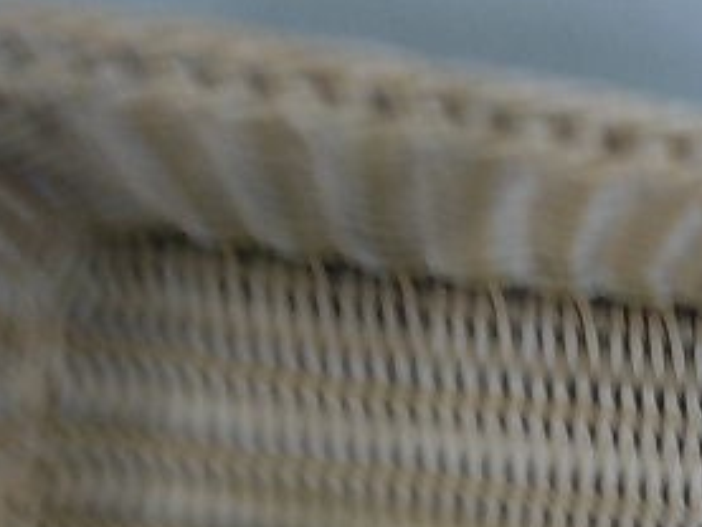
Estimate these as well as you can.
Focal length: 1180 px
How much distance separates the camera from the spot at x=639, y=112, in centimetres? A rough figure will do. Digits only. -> 22
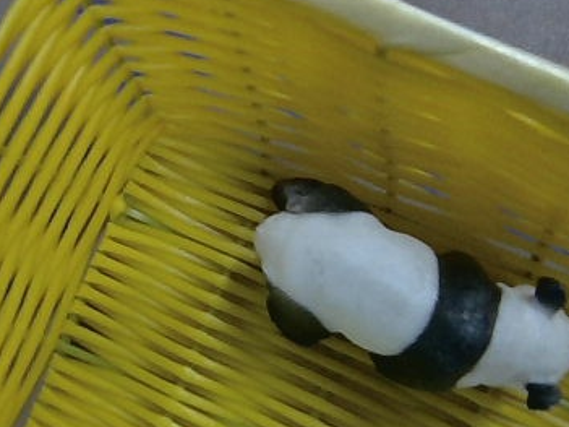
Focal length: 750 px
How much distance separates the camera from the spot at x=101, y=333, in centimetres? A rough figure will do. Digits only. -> 22
